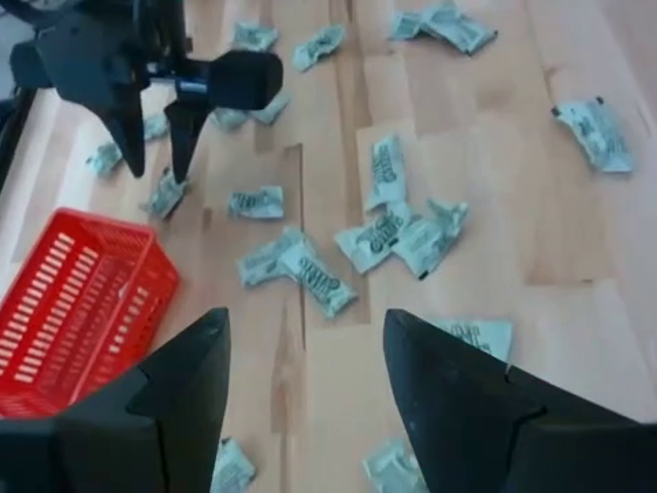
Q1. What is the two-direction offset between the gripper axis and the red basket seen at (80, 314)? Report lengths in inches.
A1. left 6.6in, down 4.7in

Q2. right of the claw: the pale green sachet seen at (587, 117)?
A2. yes

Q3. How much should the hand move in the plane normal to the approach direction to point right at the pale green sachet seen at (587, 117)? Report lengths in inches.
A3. right 7.3in, up 1.6in

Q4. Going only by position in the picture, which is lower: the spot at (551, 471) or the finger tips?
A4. the spot at (551, 471)

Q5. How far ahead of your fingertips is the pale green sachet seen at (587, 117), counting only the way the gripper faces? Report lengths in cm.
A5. 18.4cm

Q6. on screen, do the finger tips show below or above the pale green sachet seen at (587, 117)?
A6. below

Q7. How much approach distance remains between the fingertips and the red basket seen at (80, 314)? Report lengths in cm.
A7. 23.0cm

